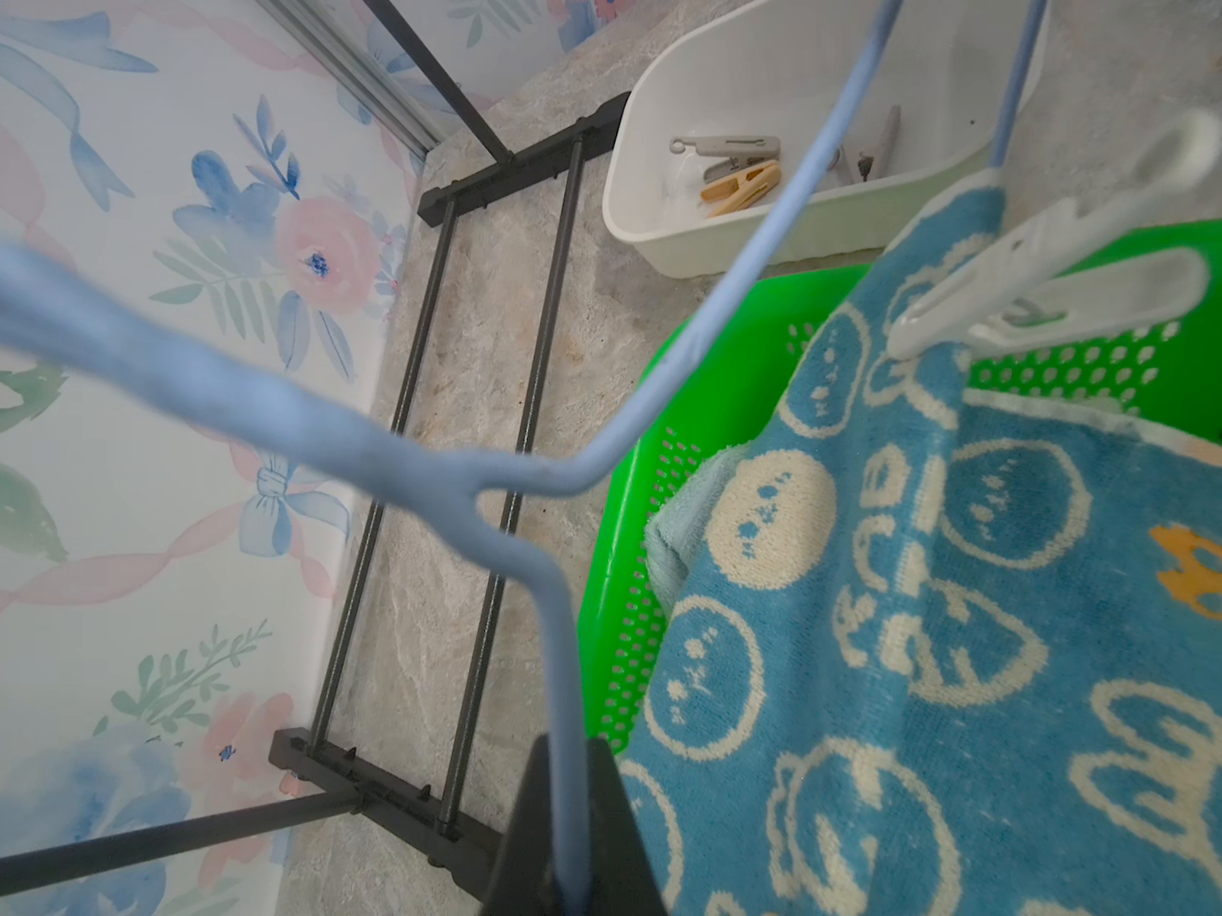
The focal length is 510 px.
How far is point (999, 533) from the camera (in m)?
0.17
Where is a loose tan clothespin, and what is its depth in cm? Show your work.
Pixel: (738, 187)
Edges: (704, 204), (782, 175)
Span in pixels = √((782 - 704)² + (204 - 175)²) = 83 px
Physical span ≈ 5.9 cm
Distance from the camera = focal length × physical span / span in pixels = 510 × 5.9 / 83 = 36.3 cm
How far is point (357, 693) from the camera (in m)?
0.48
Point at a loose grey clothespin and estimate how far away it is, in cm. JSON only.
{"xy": [725, 145], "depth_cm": 37.7}
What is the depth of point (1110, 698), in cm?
14.2
